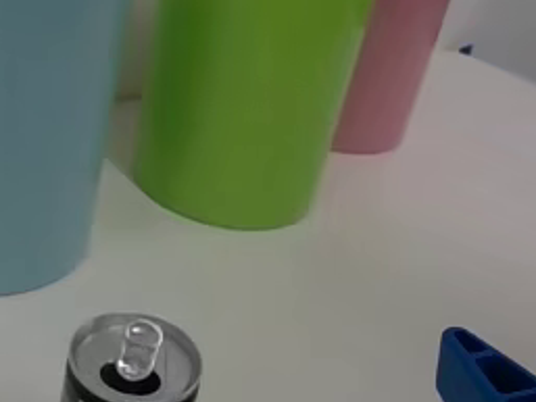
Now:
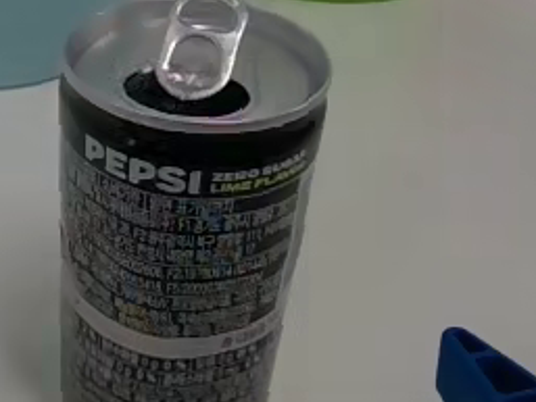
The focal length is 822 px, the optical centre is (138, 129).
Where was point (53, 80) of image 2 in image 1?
[33, 289]
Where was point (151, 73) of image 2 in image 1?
[113, 365]
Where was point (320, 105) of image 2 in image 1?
[194, 389]
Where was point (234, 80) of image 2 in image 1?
[154, 371]
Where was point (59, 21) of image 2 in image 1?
[42, 253]
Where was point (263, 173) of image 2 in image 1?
out of view
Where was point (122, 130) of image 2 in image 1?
[98, 401]
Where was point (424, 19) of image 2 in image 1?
[297, 247]
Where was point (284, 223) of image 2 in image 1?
out of view
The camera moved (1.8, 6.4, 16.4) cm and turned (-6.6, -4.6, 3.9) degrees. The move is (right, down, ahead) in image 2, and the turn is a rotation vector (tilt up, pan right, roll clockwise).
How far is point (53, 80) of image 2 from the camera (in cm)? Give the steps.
Match in image 1: (33, 289)
Lens distortion: small
With the camera's turn undone = (33, 289) rotated by (6.6, 4.6, -3.9) degrees = (108, 196)
Parallax in y = 196 − 80 = 116 px
Pixels from centre = 196 − 129 = 67 px
Depth = (focal length × move down − pixels from centre × move ahead) ÷ parallax = (822 × 6.4 − 67 × 16.4) ÷ 116 = (5260.8 − 1098.8) ÷ 116 = 4162 ÷ 116 = 35.9 cm
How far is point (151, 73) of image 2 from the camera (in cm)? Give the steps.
Match in image 1: (113, 365)
Lens distortion: small
With the camera's turn undone = (113, 365) rotated by (6.6, 4.6, -3.9) degrees = (191, 265)
Parallax in y = 265 − 73 = 192 px
Pixels from centre = 265 − 129 = 136 px
Depth = (focal length × move down − pixels from centre × move ahead) ÷ parallax = (822 × 6.4 − 136 × 16.4) ÷ 192 = (5260.8 − 2230.4) ÷ 192 = 3030.4 ÷ 192 = 15.8 cm
